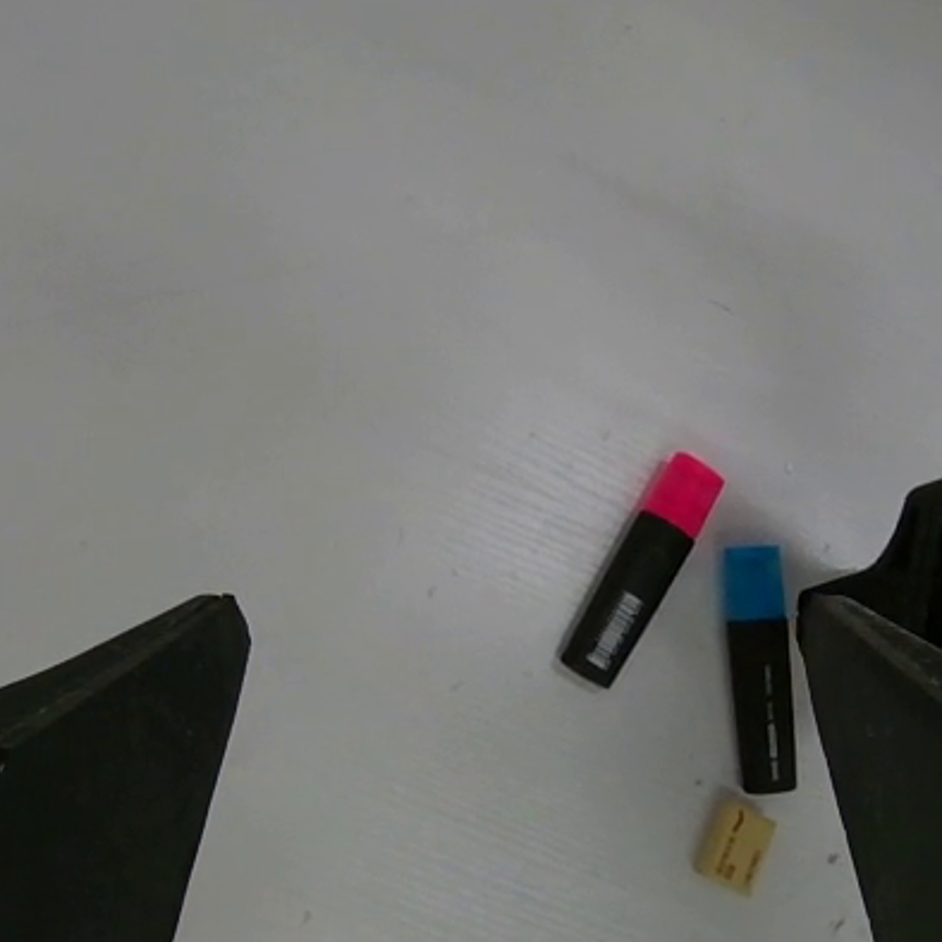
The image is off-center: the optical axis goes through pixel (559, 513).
Roughly where is the yellowish eraser relative to the camera, in cm? Use x forward, y right, z down for the axes and give x, y, z. -> (37.8, 7.1, 13.5)
